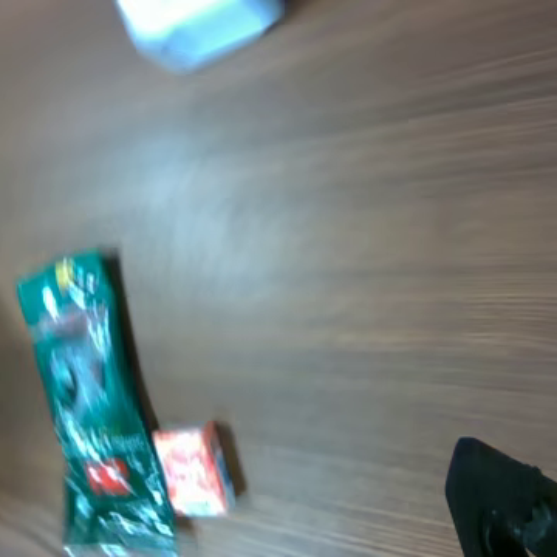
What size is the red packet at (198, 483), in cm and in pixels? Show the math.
Actual size ~ 7.5 cm
Edges: (183, 429), (207, 515)
Size in the image = sqrt((207 - 183)**2 + (515 - 429)**2) = 89 px
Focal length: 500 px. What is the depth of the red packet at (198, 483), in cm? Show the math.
Distance from the camera = focal length * actual size / size in the image = 500 * 7.5 / 89 = 42.1 cm
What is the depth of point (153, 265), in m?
0.45
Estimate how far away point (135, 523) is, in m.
0.47
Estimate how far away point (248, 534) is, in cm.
42.6
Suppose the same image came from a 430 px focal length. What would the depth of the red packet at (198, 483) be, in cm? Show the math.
Distance from the camera = focal length * actual size / size in the image = 430 * 7.5 / 89 = 36.2 cm
